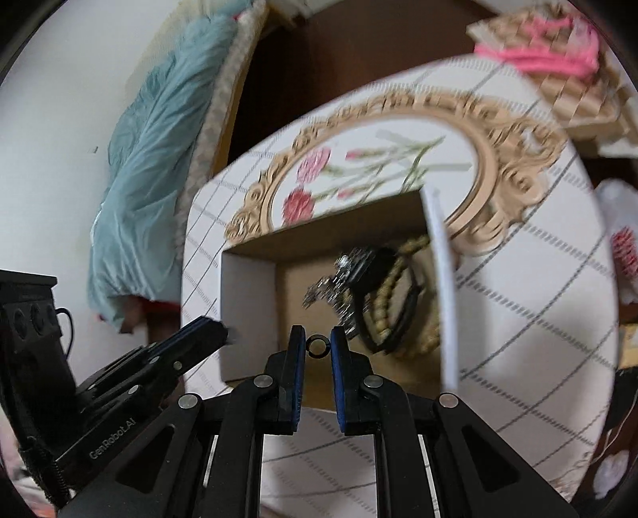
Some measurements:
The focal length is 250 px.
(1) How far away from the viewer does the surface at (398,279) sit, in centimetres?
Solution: Depth: 17.9 centimetres.
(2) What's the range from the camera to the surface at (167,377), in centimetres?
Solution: Roughly 10.1 centimetres.
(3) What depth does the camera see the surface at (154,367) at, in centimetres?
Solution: That's 9.8 centimetres.
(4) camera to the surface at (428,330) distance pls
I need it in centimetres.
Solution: The camera is 15.9 centimetres from the surface at (428,330).
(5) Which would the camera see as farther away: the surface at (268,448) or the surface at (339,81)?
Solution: The surface at (339,81) is further away.
